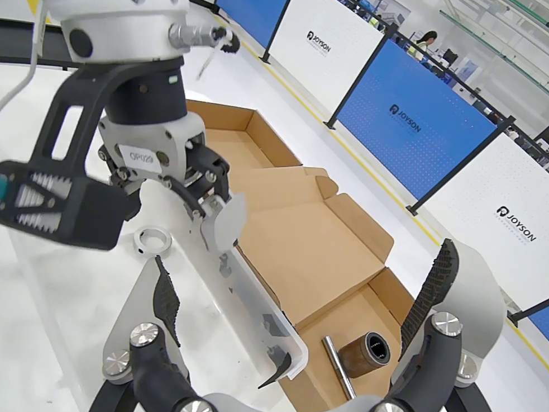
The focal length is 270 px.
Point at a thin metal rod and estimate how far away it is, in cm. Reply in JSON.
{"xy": [328, 343], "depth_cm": 43.1}
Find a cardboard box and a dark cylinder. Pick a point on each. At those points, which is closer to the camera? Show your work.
Cardboard box: at (310, 245), depth ≈ 49.3 cm
Dark cylinder: at (367, 353), depth ≈ 38.4 cm
Compare the depths: 38.4 < 49.3
Closer to the camera: dark cylinder
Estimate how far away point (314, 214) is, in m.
0.57
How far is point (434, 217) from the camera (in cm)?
268.9
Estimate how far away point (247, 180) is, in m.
0.50
